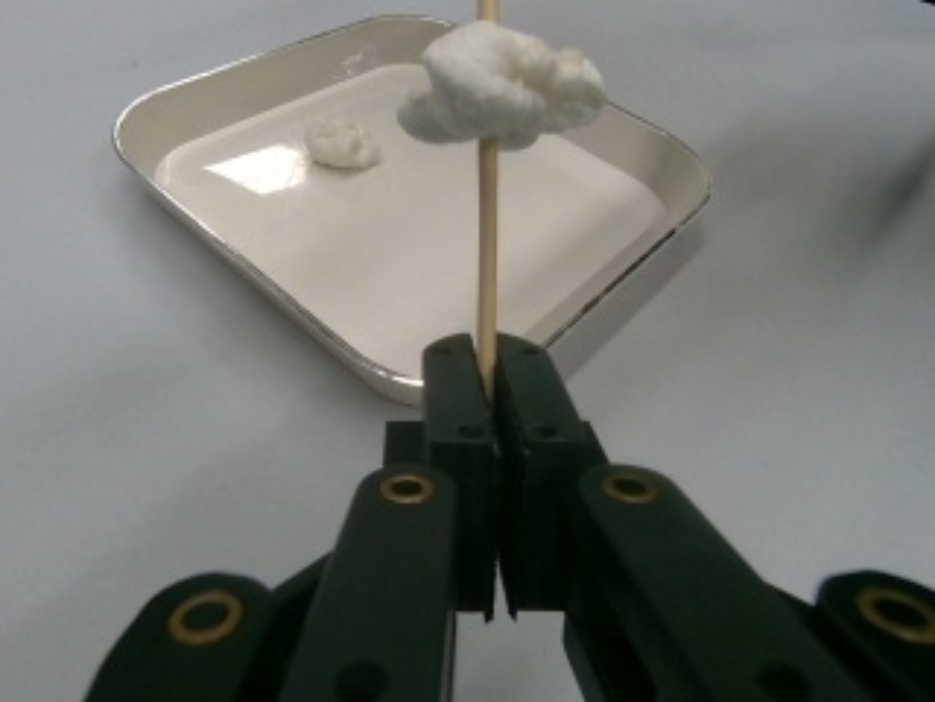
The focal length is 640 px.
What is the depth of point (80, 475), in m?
0.139
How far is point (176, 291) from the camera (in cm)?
17.6
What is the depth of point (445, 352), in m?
0.098
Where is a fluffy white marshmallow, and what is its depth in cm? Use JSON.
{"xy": [518, 92], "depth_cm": 9.5}
